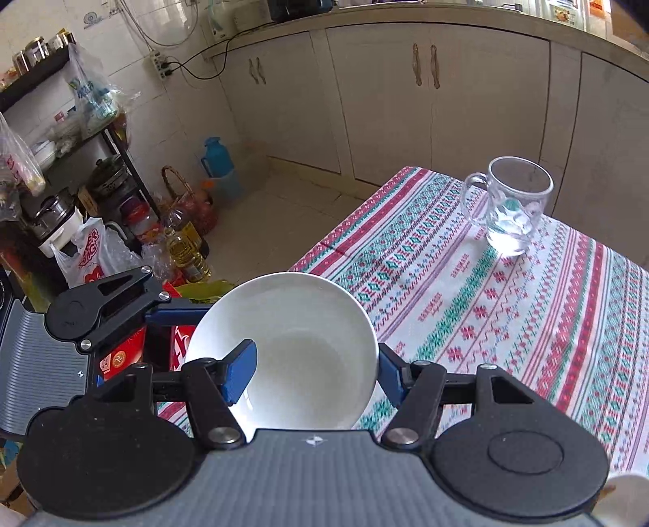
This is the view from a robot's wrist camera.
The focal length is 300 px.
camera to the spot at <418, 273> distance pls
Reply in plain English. Maybe 13.1 inches.
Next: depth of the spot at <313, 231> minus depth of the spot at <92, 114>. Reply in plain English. My estimate is 21.7 inches.
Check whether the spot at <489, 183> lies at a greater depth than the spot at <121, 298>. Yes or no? yes
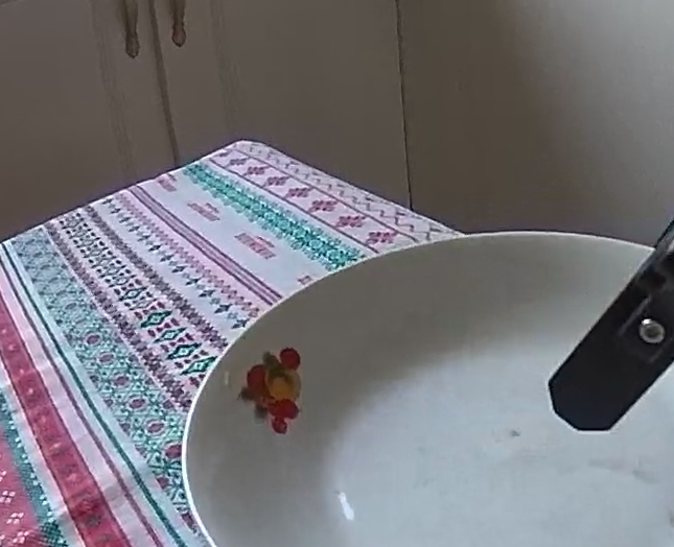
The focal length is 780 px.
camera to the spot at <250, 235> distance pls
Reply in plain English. Maybe 16.9 inches.
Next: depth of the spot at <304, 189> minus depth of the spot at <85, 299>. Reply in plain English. My estimate is 2.8 inches.
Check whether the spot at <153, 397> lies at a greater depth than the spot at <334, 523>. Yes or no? yes
